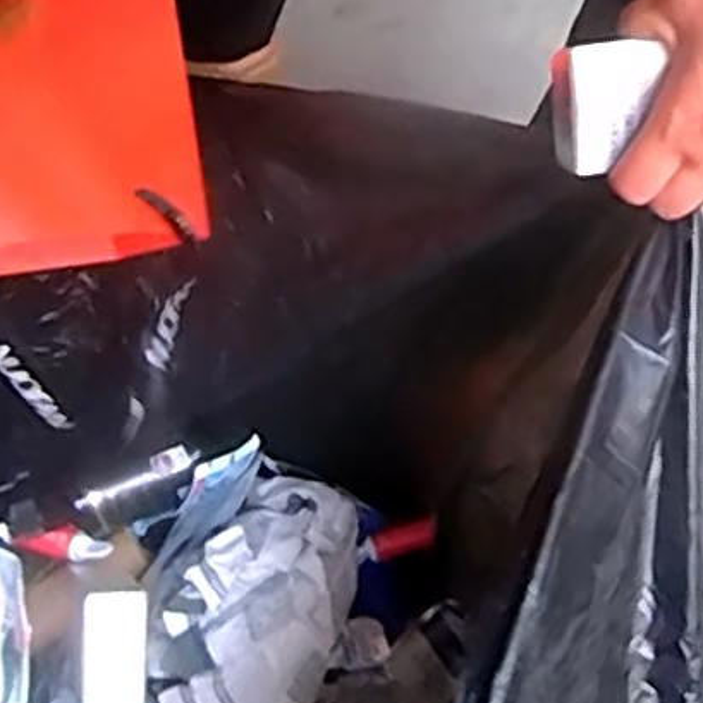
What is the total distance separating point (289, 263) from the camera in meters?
0.605

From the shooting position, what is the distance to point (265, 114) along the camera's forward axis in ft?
1.873

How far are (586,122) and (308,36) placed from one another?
0.668m

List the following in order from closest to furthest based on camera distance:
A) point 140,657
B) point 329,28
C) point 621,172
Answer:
point 621,172 → point 140,657 → point 329,28

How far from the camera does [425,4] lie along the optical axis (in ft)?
3.563

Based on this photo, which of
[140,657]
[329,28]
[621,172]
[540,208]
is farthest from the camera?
[329,28]

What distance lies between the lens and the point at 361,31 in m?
1.070

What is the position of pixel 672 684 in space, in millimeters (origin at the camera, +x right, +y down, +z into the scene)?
(142, 148, 477)

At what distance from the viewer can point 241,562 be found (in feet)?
2.166

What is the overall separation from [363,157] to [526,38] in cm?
57.1

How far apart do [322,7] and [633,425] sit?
29.80 inches

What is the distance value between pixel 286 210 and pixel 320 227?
0.081 feet

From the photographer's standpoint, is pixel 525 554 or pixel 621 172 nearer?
pixel 525 554

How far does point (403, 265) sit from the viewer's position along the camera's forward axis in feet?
1.846

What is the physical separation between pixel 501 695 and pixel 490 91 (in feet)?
2.568

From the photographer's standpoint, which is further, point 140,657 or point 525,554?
point 140,657

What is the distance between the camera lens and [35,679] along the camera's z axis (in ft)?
2.456

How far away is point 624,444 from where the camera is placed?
0.427 meters

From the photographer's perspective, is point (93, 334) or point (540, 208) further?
point (93, 334)

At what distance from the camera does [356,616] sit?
75.1 cm

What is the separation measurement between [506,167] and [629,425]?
0.152 metres

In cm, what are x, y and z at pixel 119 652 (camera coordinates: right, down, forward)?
(-14.8, 19.1, 65.8)

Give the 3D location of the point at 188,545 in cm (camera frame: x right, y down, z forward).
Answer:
(-11.8, 14.0, 74.6)
